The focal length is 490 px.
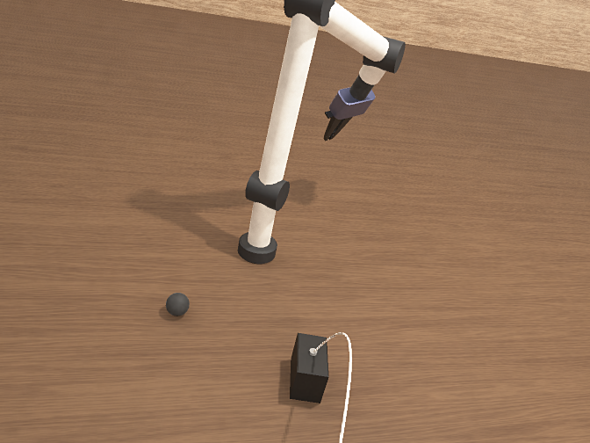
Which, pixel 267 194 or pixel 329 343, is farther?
pixel 267 194

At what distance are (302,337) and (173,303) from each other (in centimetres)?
24.2

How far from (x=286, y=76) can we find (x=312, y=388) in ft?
1.818

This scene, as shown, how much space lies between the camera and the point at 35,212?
3.573 feet

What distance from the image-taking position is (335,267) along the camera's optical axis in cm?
112.8

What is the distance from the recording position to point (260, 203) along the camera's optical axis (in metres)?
1.022

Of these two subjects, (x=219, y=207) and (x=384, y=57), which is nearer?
(x=384, y=57)

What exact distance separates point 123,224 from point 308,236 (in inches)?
17.44

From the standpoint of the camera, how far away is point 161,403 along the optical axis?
0.735 metres

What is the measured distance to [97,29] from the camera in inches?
102.47

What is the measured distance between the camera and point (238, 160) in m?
1.524

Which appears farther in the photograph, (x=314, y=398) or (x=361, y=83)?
(x=361, y=83)

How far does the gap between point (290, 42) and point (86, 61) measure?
153.3 cm

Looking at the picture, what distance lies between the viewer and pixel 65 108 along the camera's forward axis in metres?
1.618

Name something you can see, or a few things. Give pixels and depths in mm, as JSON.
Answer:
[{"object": "ball", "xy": [177, 304], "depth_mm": 873}]

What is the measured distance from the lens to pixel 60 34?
2.378 meters

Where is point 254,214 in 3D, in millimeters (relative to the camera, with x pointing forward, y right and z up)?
(1044, -87, 16)

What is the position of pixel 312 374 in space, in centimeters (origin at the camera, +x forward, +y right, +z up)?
(75.7, 2.8, -23.6)
